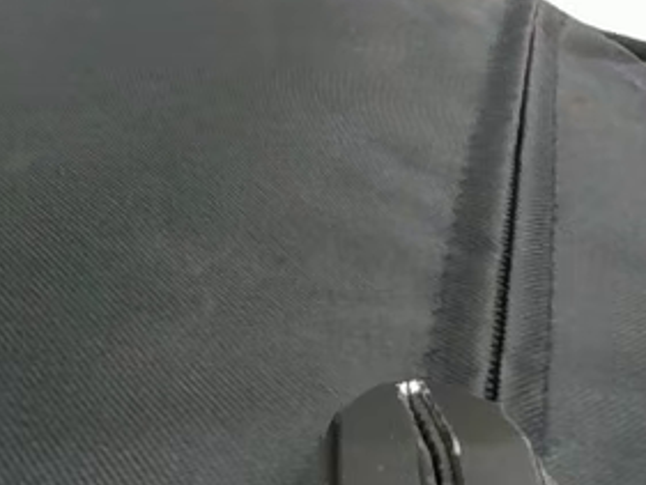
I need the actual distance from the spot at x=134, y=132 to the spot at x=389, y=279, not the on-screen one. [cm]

6.4 cm

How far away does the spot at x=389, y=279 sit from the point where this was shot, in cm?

13.1 cm

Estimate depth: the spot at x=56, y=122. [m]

0.172 m

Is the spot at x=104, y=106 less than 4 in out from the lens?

No

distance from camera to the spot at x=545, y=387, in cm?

11.6 cm

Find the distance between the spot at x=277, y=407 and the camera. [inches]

4.2 in

